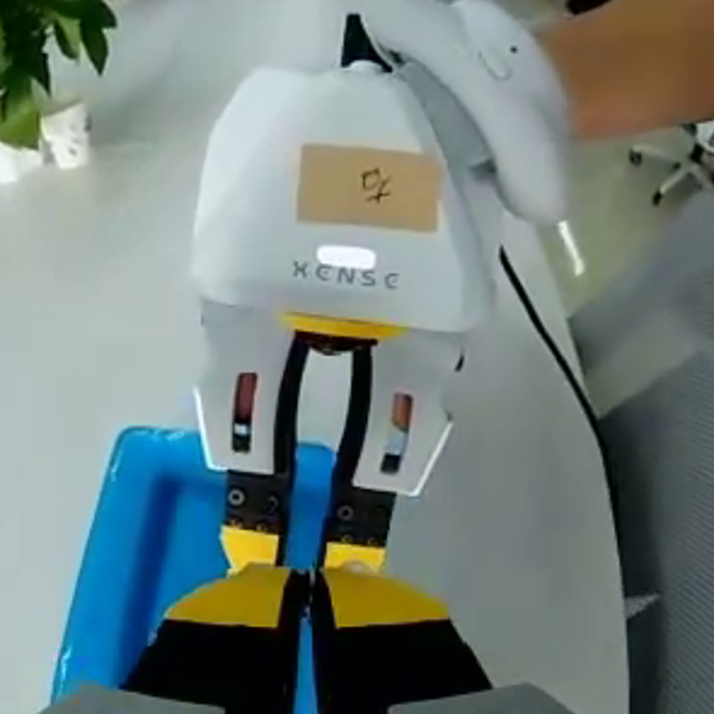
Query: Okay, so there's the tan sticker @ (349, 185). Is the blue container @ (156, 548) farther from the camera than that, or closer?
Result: Farther.
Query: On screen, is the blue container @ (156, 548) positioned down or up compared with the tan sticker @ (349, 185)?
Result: Down.
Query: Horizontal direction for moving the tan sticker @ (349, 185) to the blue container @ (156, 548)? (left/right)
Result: Left.
